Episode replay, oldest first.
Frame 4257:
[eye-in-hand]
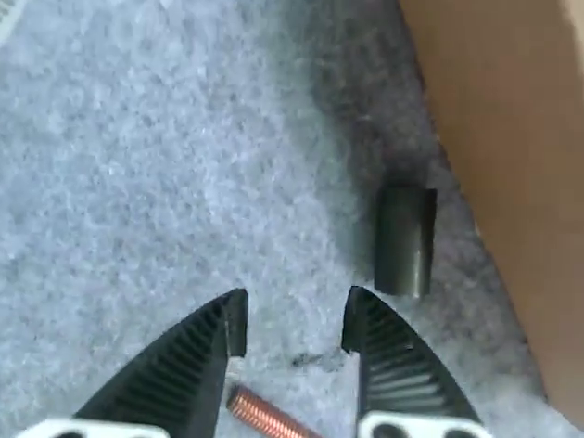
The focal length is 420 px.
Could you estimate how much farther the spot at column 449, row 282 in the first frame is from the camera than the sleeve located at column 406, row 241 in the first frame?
2.3 centimetres.
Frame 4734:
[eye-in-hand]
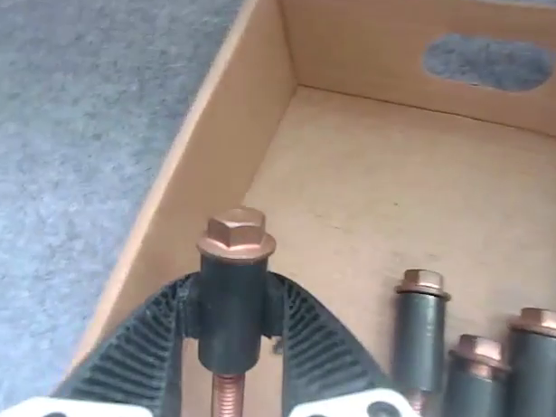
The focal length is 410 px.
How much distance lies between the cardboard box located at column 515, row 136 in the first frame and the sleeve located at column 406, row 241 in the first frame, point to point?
4.2 centimetres.
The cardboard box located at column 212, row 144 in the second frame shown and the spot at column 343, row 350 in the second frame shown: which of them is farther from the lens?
The cardboard box located at column 212, row 144 in the second frame shown.
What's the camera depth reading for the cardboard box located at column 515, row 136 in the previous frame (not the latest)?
10.5 centimetres.
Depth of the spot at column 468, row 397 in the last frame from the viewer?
14.9 centimetres.
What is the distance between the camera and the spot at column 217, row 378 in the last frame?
11.8 centimetres.
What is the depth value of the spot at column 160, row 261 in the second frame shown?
15.6 centimetres.
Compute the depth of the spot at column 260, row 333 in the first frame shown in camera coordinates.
14.3 centimetres.
